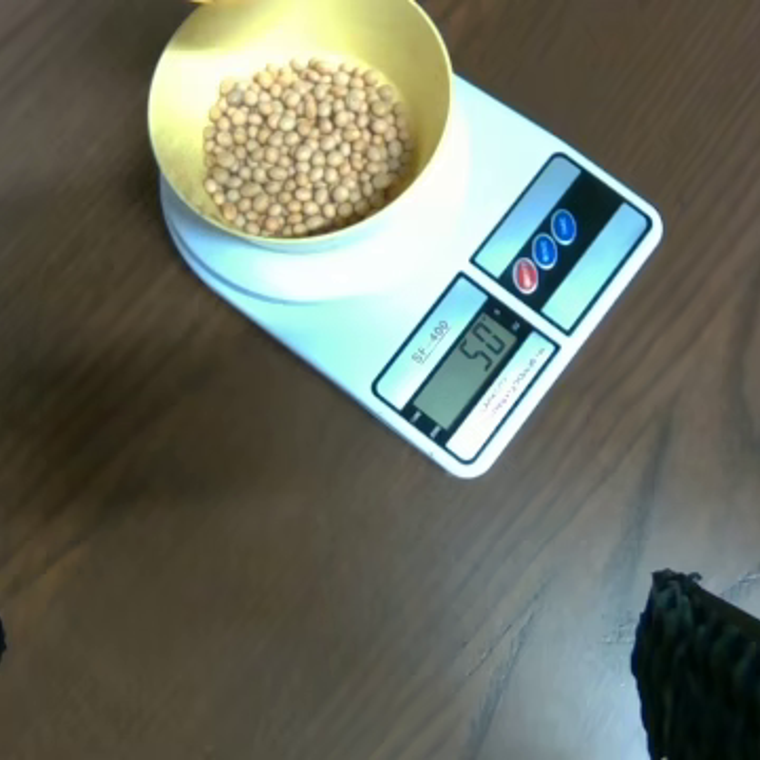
**Question:** How much should the claw move across and up or down to aim at the pale-yellow bowl near x=239, y=34?
**Answer:** 3.4 centimeters left and 7.6 centimeters up should do it.

**Question:** Q: how far are the fingertips from the white scale near x=446, y=313?
**Answer:** 22.5 centimeters from the fingertips.

**Question:** Work out how far the pale-yellow bowl near x=239, y=34 is from the camera's viewpoint.
**Answer:** Approximately 29.0 centimeters.

